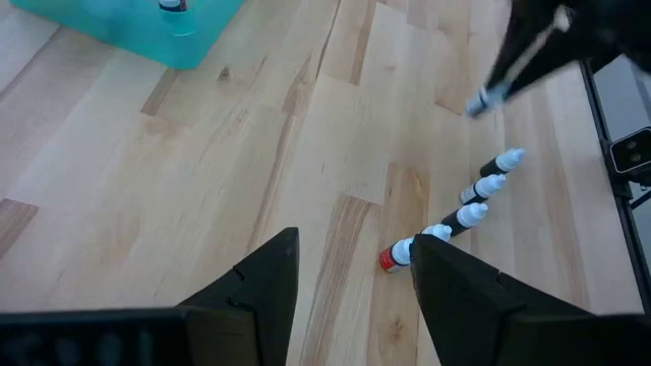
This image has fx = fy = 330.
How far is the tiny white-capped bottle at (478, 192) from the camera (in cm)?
29.1
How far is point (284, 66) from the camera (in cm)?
33.0
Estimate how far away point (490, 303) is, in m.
0.064
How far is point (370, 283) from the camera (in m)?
0.256
